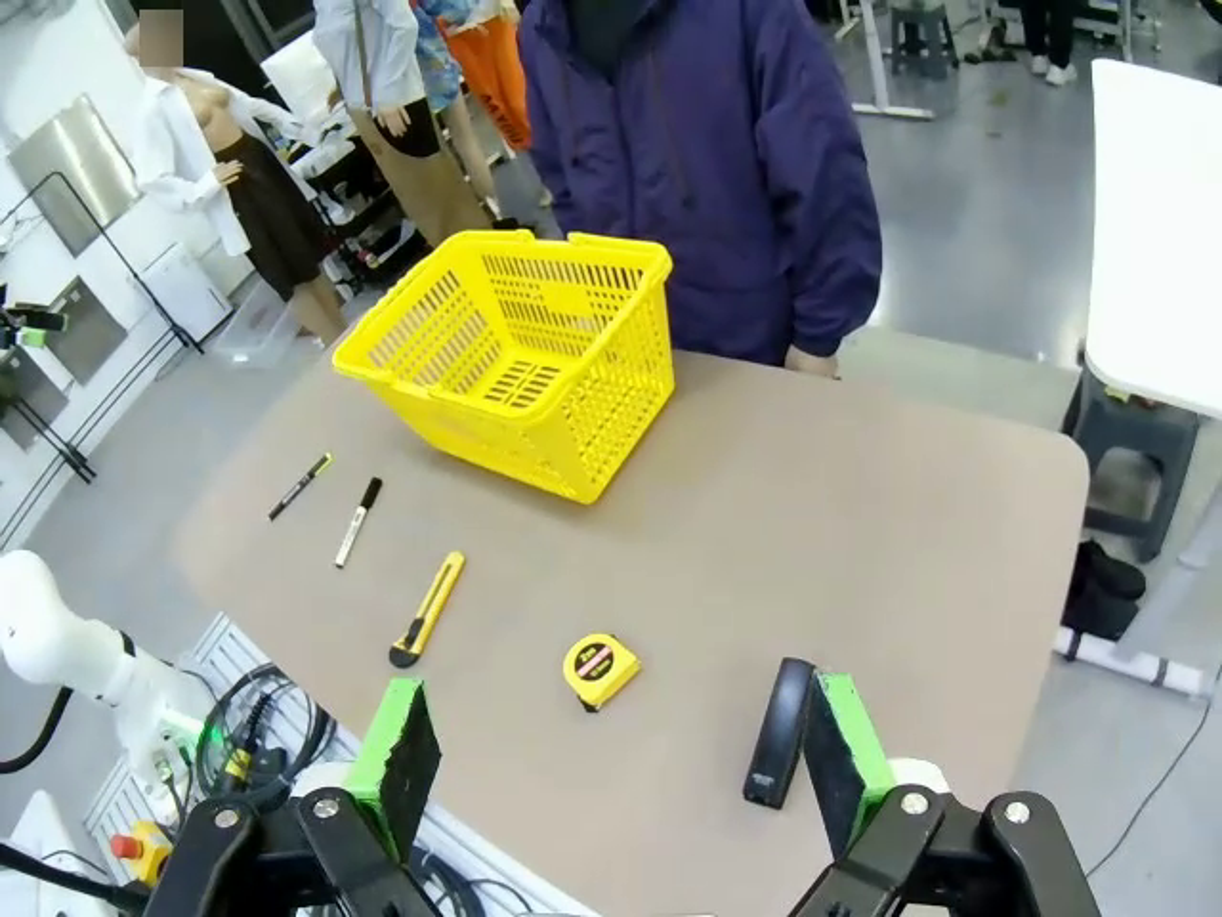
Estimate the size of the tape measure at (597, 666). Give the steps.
Real size ≈ 5.9 cm
Endpoints: (575, 689), (621, 643)
Size in the image = √((621 − 575)² + (689 − 643)²) = 65 px
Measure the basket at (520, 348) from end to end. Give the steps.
Real size ≈ 30.4 cm
Endpoints: (449, 451), (596, 237)
Size in the image = √((596 − 449)² + (451 − 237)²) = 260 px
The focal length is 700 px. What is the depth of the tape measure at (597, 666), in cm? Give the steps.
Distance from the camera = focal length × real size ÷ size in the image = 700 × 5.9 ÷ 65 = 63.5 cm
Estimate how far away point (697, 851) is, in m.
0.500
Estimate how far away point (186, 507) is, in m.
2.594
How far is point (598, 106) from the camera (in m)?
0.831
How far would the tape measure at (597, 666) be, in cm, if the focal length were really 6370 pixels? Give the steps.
Distance from the camera = focal length × real size ÷ size in the image = 6370 × 5.9 ÷ 65 = 578.2 cm
